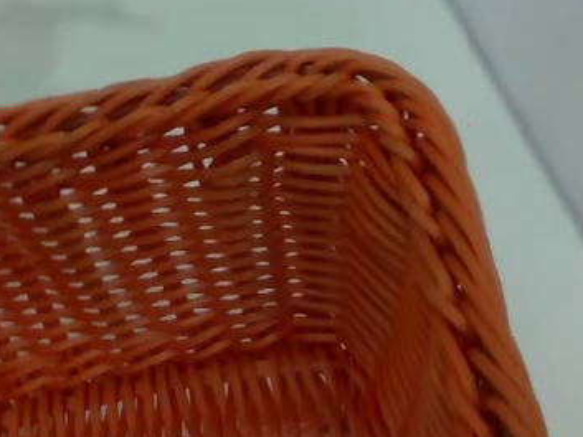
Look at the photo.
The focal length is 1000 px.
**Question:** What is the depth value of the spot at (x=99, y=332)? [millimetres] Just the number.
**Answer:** 365

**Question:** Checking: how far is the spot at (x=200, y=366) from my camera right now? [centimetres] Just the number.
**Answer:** 37.9

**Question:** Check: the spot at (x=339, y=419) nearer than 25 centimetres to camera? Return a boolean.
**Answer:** false

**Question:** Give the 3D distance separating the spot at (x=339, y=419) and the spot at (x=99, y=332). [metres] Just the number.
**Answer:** 0.093

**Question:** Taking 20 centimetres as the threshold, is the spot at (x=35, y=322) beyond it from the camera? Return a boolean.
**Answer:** true

